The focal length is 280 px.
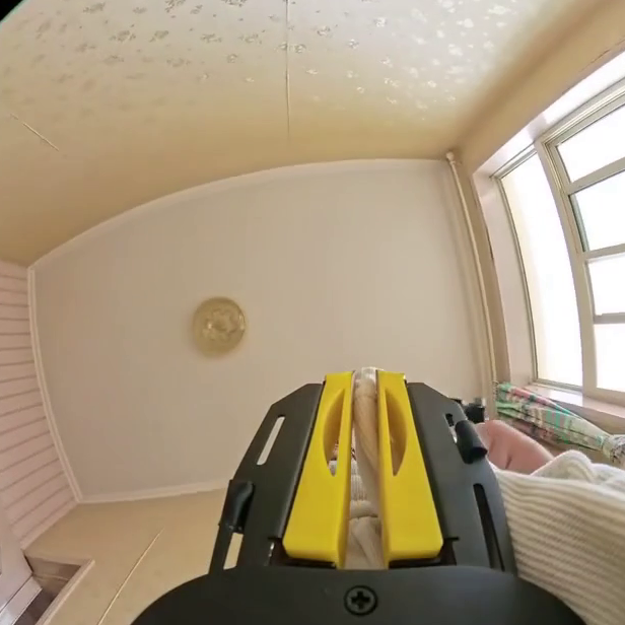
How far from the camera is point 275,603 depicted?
0.03m

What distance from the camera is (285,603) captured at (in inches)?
1.31

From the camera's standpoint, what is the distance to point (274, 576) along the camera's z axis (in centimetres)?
3.9

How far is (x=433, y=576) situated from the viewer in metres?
0.03

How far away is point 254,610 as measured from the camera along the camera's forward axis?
0.106 feet

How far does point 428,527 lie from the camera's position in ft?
0.16

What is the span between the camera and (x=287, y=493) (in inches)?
2.49

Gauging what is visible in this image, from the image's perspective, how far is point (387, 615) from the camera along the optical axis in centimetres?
2.9

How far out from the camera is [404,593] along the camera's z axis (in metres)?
0.03
